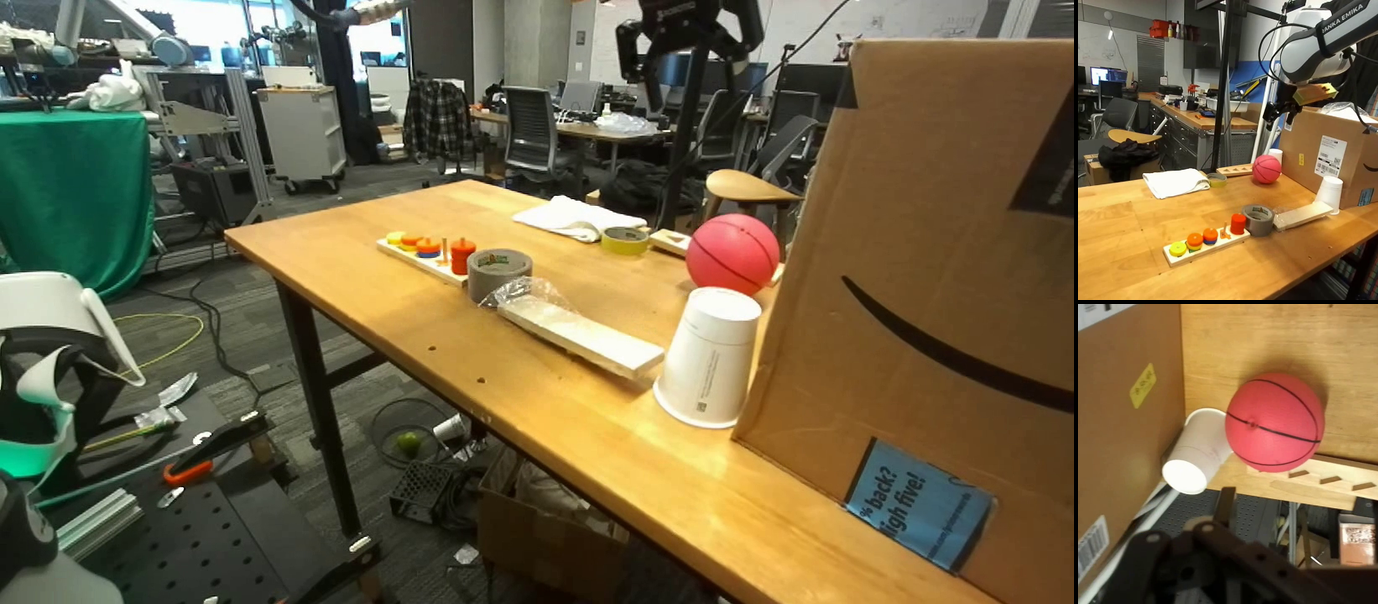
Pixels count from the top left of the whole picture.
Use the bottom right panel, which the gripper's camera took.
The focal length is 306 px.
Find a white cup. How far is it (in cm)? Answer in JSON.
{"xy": [1197, 450], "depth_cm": 39.5}
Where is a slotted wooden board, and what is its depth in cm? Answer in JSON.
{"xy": [1343, 477], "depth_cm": 44.6}
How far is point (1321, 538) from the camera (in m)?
1.79
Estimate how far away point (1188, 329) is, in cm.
38.5
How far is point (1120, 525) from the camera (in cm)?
35.6
